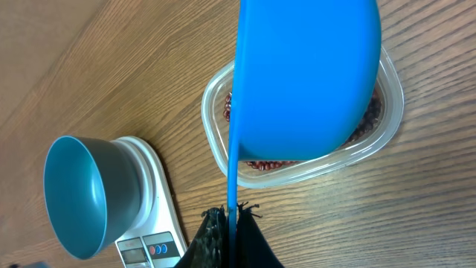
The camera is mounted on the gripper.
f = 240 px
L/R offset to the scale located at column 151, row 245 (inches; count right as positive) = -5
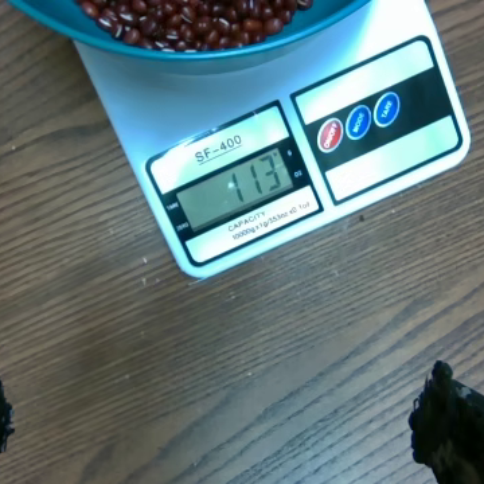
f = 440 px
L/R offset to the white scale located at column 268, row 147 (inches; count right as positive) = 1
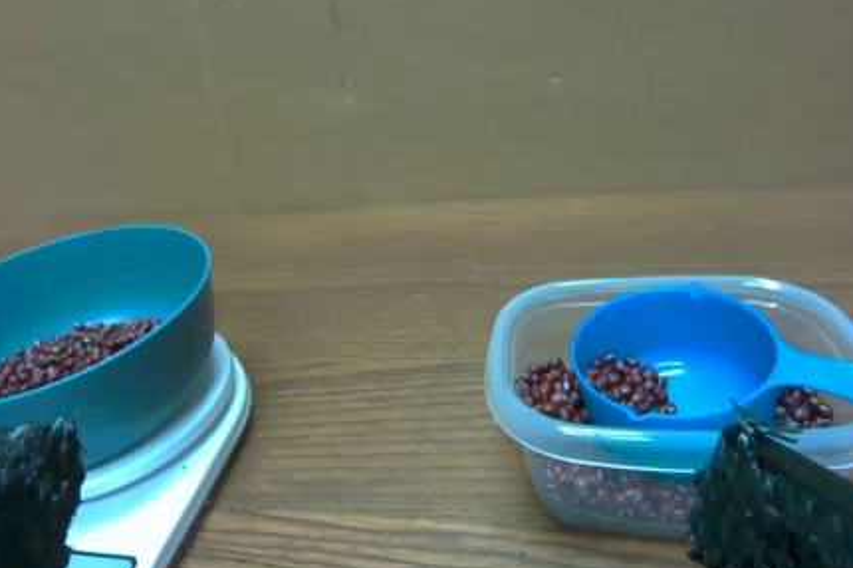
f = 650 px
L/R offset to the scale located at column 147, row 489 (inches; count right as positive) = -5
